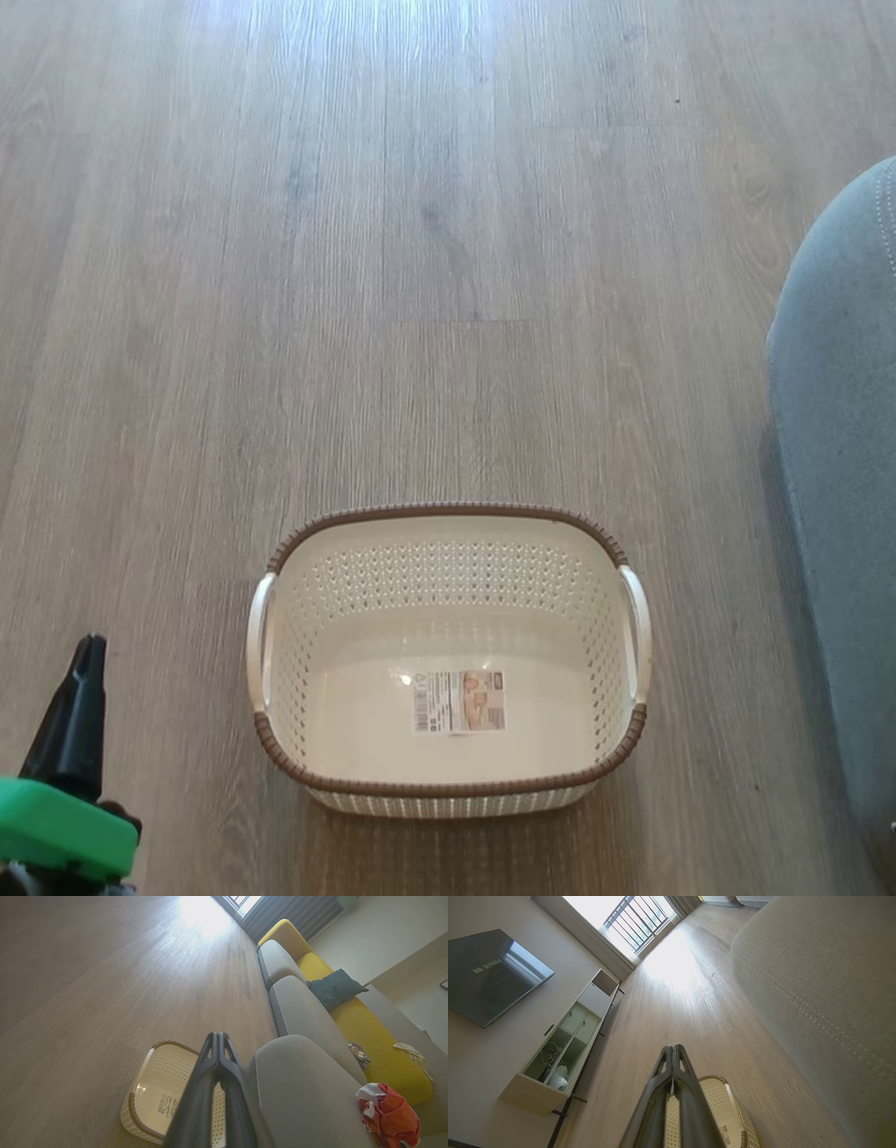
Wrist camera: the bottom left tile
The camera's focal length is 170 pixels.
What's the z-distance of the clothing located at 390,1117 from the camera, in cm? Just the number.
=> 45.8
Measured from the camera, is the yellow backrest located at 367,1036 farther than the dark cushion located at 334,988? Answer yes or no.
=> No.
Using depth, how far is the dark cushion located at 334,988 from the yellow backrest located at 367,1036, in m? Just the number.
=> 0.544
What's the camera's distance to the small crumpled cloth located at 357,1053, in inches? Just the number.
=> 44.9
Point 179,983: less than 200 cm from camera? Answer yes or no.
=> Yes.
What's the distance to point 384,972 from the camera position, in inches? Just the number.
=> 68.2
